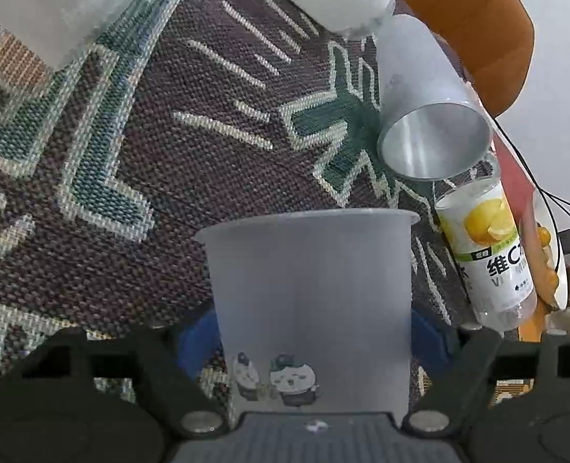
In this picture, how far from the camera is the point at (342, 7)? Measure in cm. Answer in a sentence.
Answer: The camera is separated from the point at (342, 7) by 25 centimeters.
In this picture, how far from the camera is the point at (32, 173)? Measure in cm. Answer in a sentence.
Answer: The camera is separated from the point at (32, 173) by 12 centimeters.
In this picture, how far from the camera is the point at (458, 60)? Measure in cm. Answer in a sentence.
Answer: The camera is separated from the point at (458, 60) by 51 centimeters.
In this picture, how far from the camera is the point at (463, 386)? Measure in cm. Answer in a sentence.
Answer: The camera is separated from the point at (463, 386) by 7 centimeters.
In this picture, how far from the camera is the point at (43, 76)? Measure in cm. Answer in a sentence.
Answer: The camera is separated from the point at (43, 76) by 13 centimeters.
